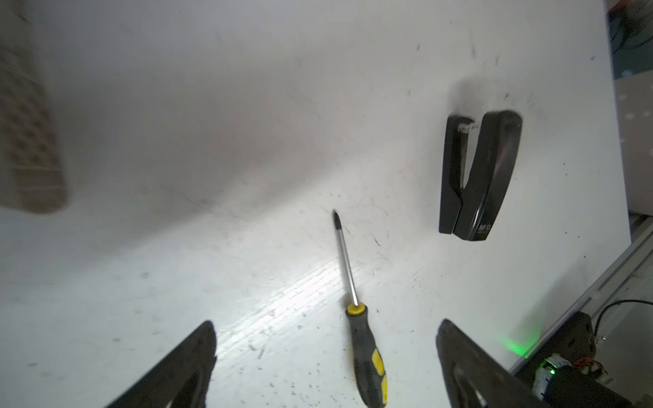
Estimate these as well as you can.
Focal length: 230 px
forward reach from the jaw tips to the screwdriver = 2 inches
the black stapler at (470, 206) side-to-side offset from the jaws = right 5 inches
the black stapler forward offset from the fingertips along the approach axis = 4 inches
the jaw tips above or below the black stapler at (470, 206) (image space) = below
